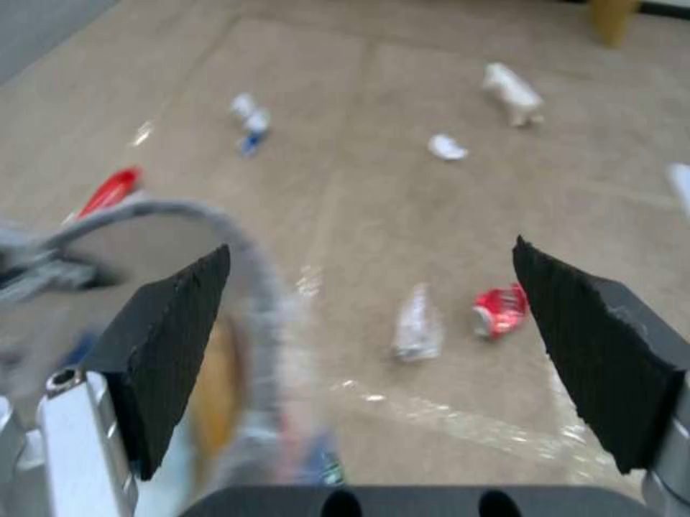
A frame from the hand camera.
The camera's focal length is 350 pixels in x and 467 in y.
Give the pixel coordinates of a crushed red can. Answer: 501,311
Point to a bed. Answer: I'd need a view that shows the bed, and this one doesn't.
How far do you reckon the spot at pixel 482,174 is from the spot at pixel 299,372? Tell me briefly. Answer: roughly 72 cm
